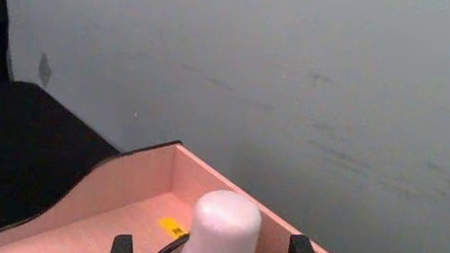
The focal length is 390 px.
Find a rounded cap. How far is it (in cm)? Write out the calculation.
Location: (227, 220)
Edge pixels: (191, 223), (258, 236)
Span in pixels = sqrt((258 - 191)^2 + (236 - 223)^2) = 68 px
True span ≈ 3.4 cm
Distance = focal length * true span / span in pixels = 390 * 3.4 / 68 = 19.5 cm
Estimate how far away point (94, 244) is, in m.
0.315
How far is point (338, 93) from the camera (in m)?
0.325
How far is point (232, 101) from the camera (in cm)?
42.0
